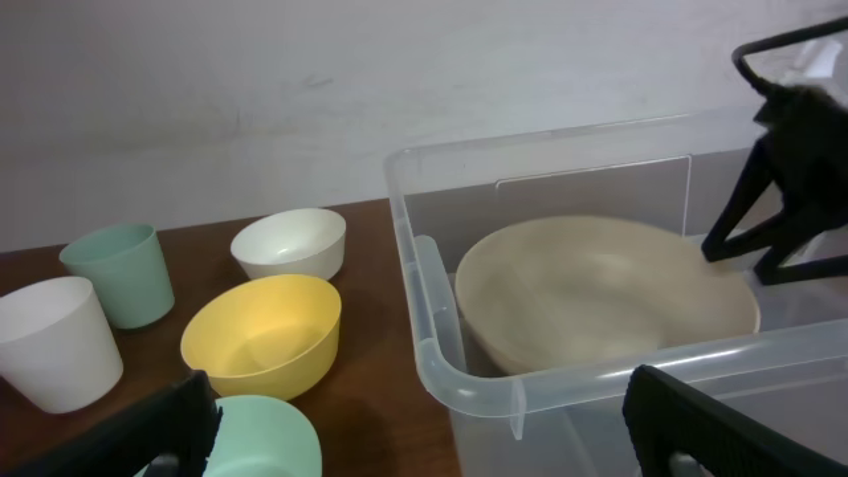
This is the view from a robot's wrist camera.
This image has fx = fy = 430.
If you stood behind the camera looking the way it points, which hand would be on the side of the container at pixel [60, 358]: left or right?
Left.
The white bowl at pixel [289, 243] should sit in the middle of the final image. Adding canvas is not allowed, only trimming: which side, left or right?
Right.
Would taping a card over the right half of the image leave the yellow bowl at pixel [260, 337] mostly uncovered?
Yes.
